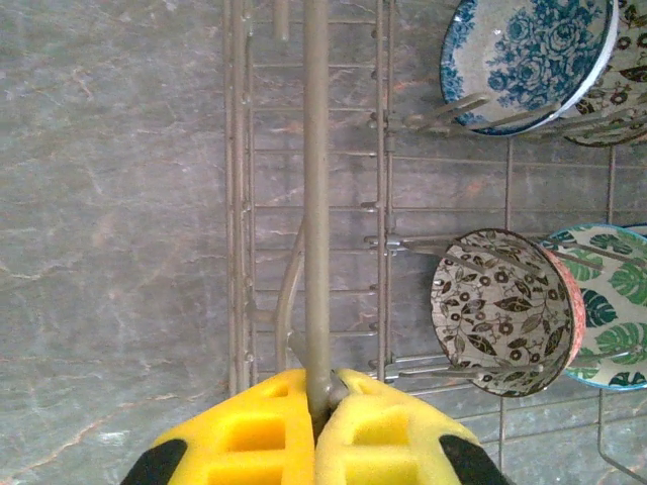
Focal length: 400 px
What distance separates the dark leaf-patterned bowl located at x=495, y=308 from the camera (m)? Leave out the unit.
Answer: 0.307
Estimate the distance between the camera and pixel x=175, y=449. Answer in m. Leave out the unit.
Answer: 0.060
What's the z-distance of pixel x=259, y=99 from the camera (m)? Leave out the unit.
Answer: 0.305
